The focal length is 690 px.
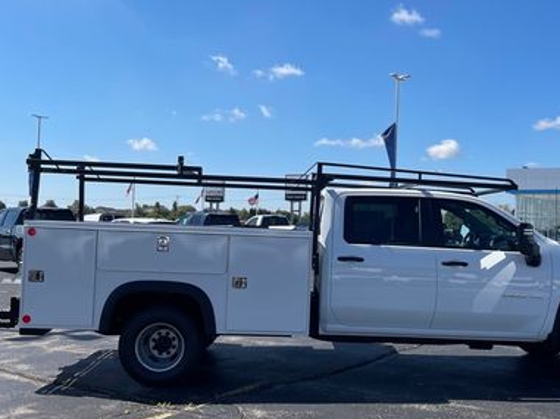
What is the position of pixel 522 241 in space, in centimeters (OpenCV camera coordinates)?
(244, 33, 675)

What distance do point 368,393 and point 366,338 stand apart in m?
0.54

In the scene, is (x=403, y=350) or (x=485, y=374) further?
(x=403, y=350)

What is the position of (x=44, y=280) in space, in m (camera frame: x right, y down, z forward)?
(-2.25, 0.68, 6.87)

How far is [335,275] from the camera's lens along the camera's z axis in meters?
6.87

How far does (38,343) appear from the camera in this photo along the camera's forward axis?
9532 millimetres

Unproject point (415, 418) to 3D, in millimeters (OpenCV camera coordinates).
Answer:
(1180, 1821, 5920)

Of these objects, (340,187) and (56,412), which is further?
(340,187)

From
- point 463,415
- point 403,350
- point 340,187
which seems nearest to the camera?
point 463,415

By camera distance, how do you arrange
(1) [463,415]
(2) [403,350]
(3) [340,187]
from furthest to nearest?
(2) [403,350]
(3) [340,187]
(1) [463,415]

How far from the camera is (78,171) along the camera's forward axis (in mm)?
7460

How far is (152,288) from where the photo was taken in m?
6.77

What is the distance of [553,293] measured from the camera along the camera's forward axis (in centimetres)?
672

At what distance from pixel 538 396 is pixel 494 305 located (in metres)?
1.01

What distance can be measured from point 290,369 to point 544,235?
10.5ft

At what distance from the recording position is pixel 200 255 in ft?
22.2

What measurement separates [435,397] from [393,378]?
0.88m

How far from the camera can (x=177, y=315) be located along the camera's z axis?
6.88 metres

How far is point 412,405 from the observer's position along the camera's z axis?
6354mm

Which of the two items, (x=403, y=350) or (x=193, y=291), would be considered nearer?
(x=193, y=291)

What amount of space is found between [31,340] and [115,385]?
3.14 meters

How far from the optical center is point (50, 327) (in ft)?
22.7

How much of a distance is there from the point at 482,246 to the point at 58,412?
4.28 m
